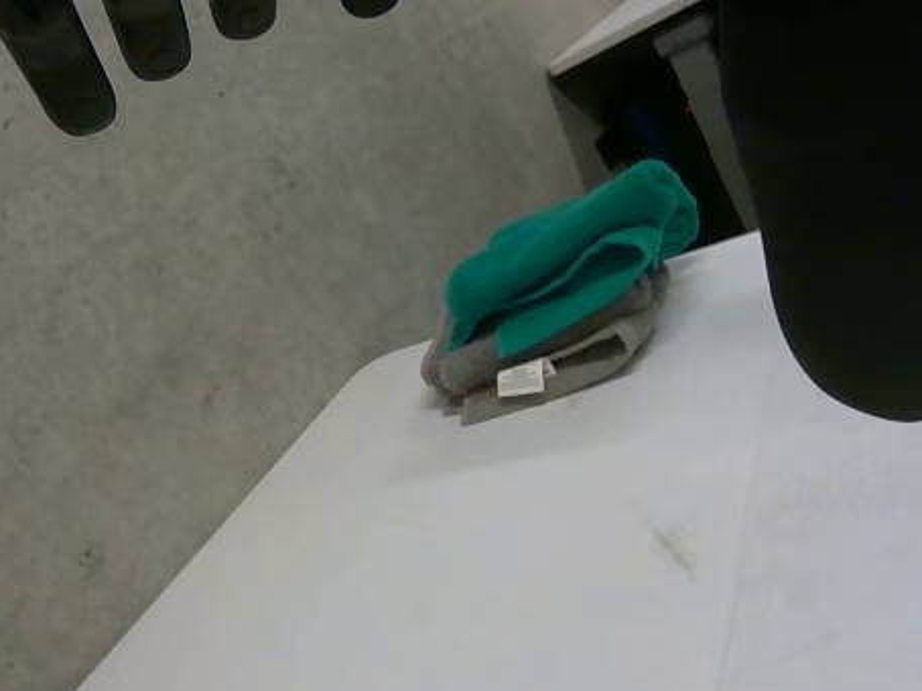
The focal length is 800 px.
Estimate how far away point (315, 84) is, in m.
1.136
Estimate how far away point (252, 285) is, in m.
0.942
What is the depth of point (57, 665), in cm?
66.3
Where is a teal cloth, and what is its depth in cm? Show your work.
Location: (565, 261)
Opposite edges: (454, 322), (690, 191)
Span in pixels = √((690 − 454)² + (322 − 191)²) = 270 px
Physical span ≈ 22.0 cm
Depth = focal length × physical span / span in pixels = 800 × 22.0 / 270 = 65.2 cm
